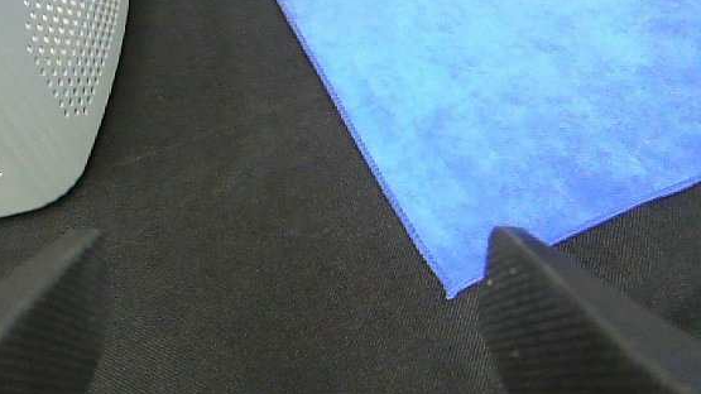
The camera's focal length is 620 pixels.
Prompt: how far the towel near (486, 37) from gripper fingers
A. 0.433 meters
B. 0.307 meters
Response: A.

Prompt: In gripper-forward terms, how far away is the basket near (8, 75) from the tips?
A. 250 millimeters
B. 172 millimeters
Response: A.

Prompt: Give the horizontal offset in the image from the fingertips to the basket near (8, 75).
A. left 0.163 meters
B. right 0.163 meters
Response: A.

